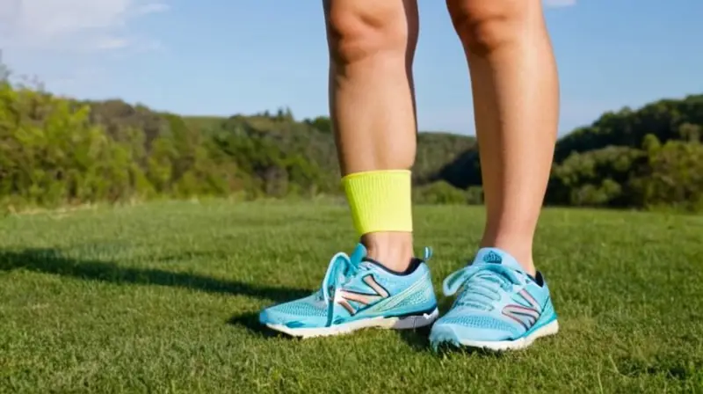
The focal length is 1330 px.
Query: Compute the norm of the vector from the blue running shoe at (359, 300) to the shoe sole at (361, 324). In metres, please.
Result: Approximately 0.03 meters.
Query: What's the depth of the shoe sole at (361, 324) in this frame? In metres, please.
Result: Approximately 1.86 meters.
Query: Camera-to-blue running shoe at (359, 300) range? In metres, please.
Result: Approximately 1.86 meters.
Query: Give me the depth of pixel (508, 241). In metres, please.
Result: Approximately 1.88 meters.
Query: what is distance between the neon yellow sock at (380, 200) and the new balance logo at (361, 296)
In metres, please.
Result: Approximately 0.16 meters.
